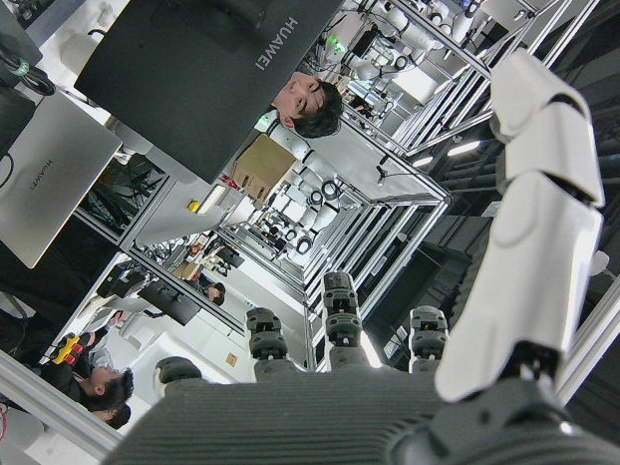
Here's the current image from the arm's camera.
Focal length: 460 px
camera proximity the spot at (582, 161) vs the spot at (209, 159)	spot at (582, 161)
the spot at (4, 367) depth from viewpoint (centimetres)	58.9
the spot at (62, 33) depth estimate (centimetres)	89.1
sensor-to-spot at (6, 379) distance (centimetres)	58.4
depth reading for the spot at (450, 365) (centimetres)	9.1
d(the spot at (4, 367), the spot at (209, 159)) (centimetres)	42.9
